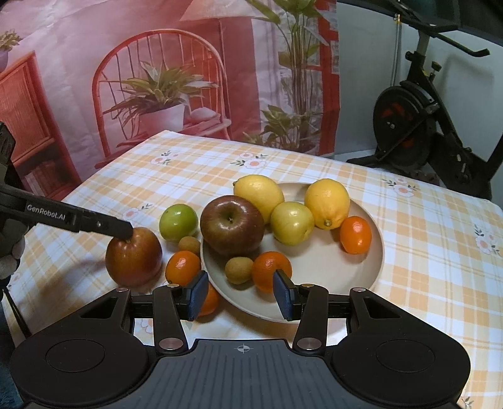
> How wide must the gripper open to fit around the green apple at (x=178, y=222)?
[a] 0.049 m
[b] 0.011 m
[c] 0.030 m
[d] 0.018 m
a
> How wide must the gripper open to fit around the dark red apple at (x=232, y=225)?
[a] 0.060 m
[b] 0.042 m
a
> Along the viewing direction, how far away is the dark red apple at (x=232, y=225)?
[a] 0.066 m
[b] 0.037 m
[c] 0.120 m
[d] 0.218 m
d
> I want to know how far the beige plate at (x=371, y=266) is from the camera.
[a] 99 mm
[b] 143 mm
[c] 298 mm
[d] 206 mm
d
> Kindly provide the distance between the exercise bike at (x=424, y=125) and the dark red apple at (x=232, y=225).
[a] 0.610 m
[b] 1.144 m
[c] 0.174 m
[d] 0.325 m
b
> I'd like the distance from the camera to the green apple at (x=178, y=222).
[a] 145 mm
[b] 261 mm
b
